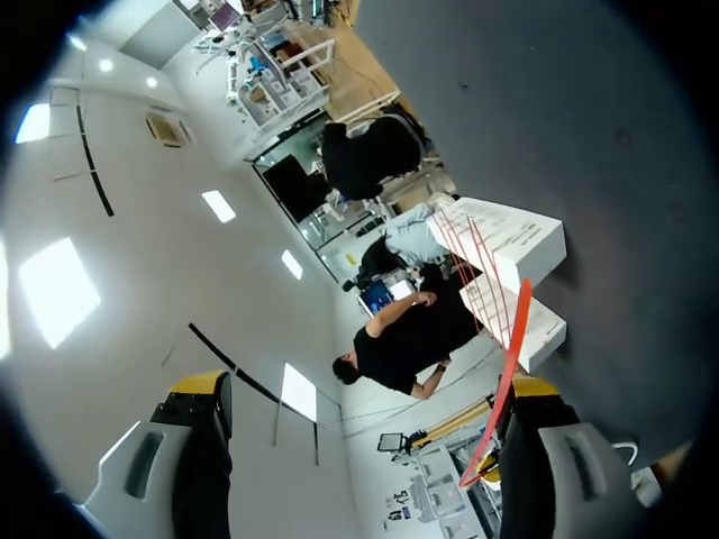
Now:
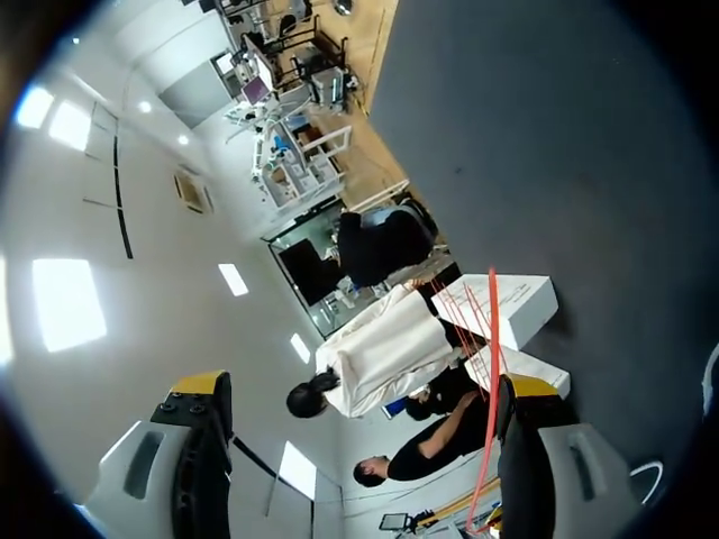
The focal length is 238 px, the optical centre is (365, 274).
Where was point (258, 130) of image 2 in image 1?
[232, 54]
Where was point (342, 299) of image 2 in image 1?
[330, 212]
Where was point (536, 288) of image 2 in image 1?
[546, 232]
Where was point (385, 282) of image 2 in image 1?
[377, 197]
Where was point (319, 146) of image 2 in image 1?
[300, 61]
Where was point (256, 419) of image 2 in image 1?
[255, 345]
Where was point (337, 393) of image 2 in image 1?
moved
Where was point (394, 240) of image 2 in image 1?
[384, 152]
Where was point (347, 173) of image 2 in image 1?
[332, 85]
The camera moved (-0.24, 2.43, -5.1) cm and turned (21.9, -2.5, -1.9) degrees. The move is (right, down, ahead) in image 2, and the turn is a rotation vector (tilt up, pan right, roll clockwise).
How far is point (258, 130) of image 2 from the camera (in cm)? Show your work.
In image 1: (232, 54)
Lens distortion: too large to triangulate
Depth by eye ≈ 208.5 cm
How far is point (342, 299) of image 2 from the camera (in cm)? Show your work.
In image 1: (330, 212)
Lens distortion: small
Corrected for the turn = (330, 212) rotated by (-21.9, 2.5, 1.9) degrees = (342, 304)
Shift in y = 304 - 299 = 5 px, too small to triangulate
Depth by eye ≈ 331.1 cm
